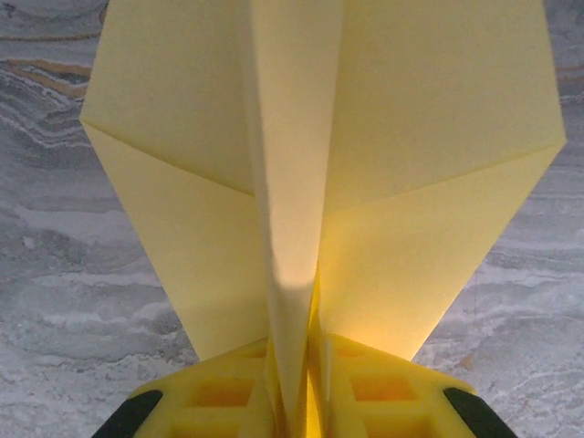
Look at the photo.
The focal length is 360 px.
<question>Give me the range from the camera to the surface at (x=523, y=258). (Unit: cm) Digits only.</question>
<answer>9.4</answer>
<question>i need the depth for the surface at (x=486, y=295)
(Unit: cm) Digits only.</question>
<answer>9.5</answer>
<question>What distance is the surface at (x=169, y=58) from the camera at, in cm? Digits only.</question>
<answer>6.6</answer>
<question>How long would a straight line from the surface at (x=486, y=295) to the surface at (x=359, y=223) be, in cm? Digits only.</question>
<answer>4.8</answer>
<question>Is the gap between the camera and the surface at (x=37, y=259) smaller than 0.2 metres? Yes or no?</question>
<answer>yes</answer>
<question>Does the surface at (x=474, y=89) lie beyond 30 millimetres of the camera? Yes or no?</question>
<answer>yes</answer>
